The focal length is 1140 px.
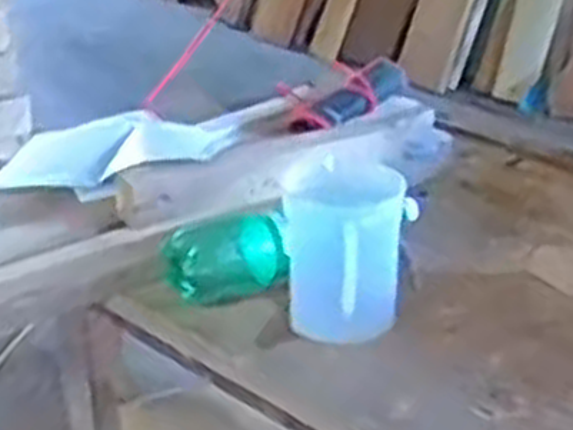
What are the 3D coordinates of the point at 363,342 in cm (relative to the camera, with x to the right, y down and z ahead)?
(8.3, 13.7, 123.7)

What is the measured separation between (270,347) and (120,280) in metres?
0.23

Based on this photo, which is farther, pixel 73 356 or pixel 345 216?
pixel 73 356

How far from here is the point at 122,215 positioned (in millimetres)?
1439

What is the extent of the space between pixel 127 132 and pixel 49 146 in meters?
0.13

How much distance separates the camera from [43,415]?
2142 millimetres

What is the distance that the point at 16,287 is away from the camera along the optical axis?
1352mm

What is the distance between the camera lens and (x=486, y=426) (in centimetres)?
109.5

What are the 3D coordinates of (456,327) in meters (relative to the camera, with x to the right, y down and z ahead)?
(0.194, 0.129, 1.310)

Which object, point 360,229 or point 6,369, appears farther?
point 6,369

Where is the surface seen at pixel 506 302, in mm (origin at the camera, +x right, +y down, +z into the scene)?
(260, 103, 1354)

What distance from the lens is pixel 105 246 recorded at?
4.608 ft

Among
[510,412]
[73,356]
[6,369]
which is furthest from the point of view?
[6,369]

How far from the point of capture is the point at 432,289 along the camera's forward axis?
1377 millimetres

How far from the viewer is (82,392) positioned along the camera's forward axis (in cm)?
158.4

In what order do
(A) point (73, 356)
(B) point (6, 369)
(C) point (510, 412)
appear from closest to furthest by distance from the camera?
(C) point (510, 412), (A) point (73, 356), (B) point (6, 369)

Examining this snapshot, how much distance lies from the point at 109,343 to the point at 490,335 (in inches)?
21.36

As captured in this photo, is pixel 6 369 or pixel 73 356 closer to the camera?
pixel 73 356

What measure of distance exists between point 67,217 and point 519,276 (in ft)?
1.87

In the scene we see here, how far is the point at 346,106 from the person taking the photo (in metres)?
1.77

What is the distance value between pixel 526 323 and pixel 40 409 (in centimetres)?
116.0

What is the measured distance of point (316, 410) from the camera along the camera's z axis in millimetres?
1124

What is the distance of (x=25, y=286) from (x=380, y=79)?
804 millimetres
